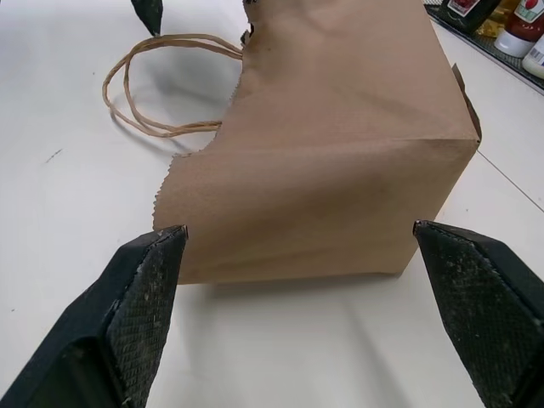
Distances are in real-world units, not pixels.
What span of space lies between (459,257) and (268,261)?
3.05 inches

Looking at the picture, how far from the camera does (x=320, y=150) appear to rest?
0.13m

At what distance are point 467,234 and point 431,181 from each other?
47 millimetres

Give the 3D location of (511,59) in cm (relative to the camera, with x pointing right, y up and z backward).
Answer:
(36.2, 21.4, -49.2)

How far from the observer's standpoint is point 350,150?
123mm

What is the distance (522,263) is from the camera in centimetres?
6.9

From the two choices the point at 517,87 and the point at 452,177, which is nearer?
the point at 452,177

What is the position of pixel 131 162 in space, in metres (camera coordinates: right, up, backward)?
(-0.088, 0.026, -0.215)

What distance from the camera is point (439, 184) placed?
0.13 metres

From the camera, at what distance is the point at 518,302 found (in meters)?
0.06

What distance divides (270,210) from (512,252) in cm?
7.4

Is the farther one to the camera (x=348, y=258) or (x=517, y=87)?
(x=517, y=87)

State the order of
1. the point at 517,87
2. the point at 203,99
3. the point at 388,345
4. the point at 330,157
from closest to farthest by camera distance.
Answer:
1. the point at 330,157
2. the point at 388,345
3. the point at 203,99
4. the point at 517,87

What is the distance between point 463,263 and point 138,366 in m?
0.08

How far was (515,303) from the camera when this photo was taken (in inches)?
2.45

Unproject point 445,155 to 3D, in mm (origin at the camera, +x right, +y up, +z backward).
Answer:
(64, 17, -120)

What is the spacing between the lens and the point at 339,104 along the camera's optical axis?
14.8cm

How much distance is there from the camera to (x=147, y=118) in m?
0.24

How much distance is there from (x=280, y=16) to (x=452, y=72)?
116mm

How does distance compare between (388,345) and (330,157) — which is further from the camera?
(388,345)

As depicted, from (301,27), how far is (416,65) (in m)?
0.08

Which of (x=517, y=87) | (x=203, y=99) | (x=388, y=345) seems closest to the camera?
(x=388, y=345)

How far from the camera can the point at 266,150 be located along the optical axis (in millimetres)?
131
